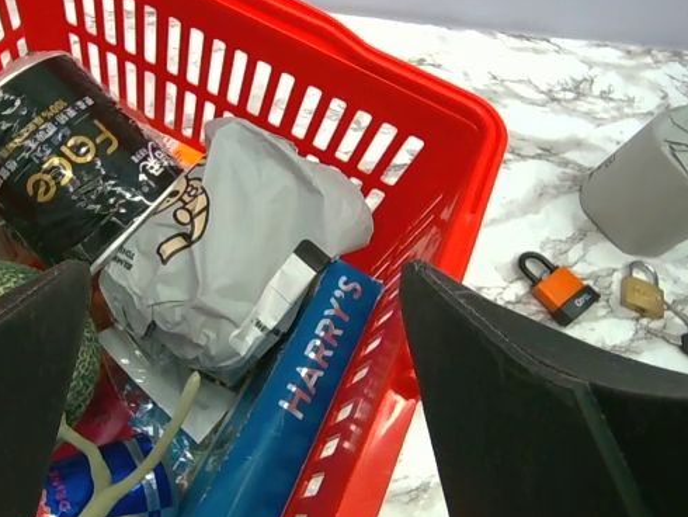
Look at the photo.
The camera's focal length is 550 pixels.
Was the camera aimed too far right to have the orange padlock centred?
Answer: no
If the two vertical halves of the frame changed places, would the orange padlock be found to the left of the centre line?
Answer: yes
